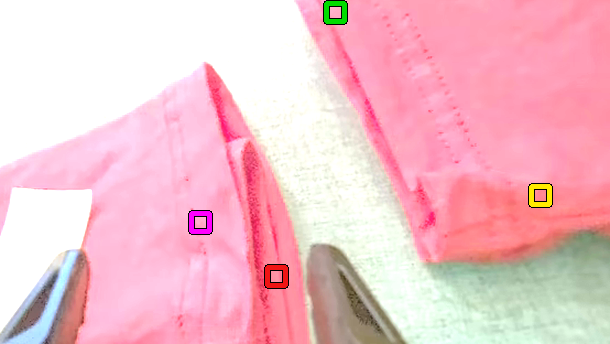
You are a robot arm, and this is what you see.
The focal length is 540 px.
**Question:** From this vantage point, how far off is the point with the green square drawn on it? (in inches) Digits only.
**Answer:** 6.0

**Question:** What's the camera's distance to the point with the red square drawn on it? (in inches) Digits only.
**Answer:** 5.3

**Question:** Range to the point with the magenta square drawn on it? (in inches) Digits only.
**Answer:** 5.2

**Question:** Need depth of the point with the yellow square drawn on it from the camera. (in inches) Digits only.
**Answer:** 4.9

